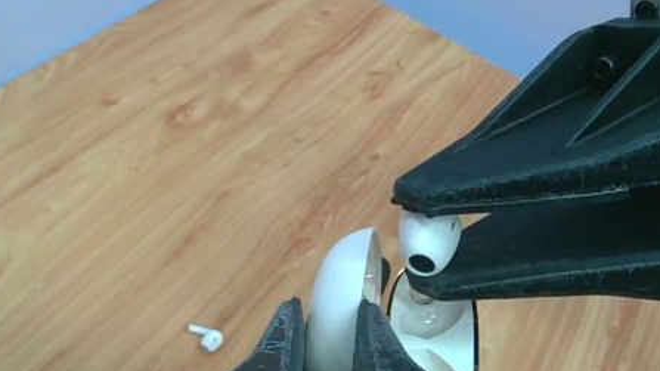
The real width of the white earbud located at column 428, row 234 is roughly 13 millimeters.
